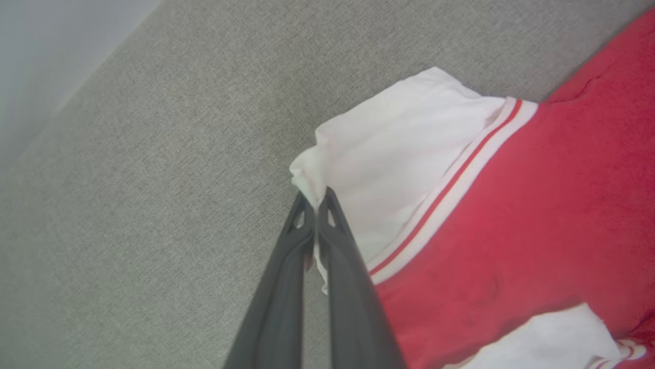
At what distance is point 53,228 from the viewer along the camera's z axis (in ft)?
0.59

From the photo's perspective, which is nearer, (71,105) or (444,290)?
(444,290)

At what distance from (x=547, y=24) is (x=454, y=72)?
0.227 ft

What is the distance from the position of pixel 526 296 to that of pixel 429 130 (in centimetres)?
12.7

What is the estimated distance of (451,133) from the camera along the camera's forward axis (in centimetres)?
15.6

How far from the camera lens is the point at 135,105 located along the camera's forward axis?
0.17 meters

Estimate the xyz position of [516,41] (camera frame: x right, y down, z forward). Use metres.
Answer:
(0.120, -0.086, 0.154)

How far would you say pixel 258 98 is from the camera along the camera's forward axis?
6.51 inches

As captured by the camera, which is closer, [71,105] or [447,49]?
[447,49]

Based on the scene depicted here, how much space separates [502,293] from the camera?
0.523 feet

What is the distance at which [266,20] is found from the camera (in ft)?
0.54

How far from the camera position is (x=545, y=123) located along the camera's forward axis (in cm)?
15.1

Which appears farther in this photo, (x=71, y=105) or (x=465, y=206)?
(x=71, y=105)

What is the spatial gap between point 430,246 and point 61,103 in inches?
11.48

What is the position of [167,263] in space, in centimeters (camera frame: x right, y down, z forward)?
(-11.2, 6.1, 17.3)

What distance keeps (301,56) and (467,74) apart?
0.352ft

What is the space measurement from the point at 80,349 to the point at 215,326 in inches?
4.75

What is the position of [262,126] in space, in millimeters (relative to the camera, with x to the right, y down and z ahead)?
(-43, -33, 165)

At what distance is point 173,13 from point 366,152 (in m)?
0.17

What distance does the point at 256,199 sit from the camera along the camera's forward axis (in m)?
0.17

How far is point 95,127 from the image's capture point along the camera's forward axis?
17.8 centimetres
